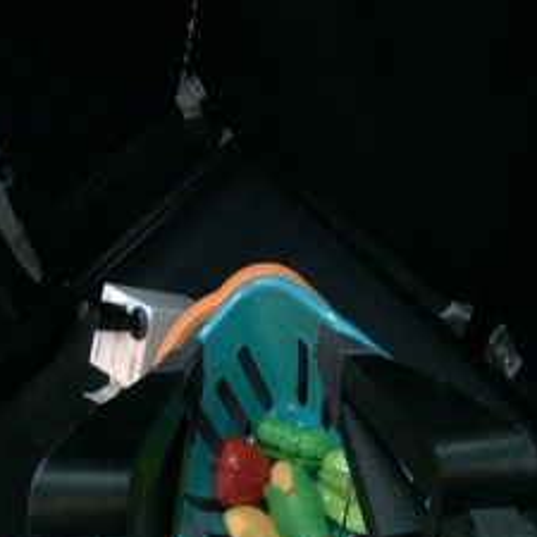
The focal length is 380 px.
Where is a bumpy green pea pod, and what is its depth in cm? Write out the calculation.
Location: (278, 437)
Opposite edges: (255, 432), (324, 450)
Size in the image = sqrt((324 - 255)**2 + (450 - 432)**2) = 71 px
Actual size ~ 7.1 cm
Depth = focal length * actual size / size in the image = 380 * 7.1 / 71 = 38.0 cm
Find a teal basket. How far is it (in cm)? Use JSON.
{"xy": [258, 349], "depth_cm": 37.2}
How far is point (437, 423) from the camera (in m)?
0.079
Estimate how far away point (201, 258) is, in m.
0.557
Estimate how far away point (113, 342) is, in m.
0.380
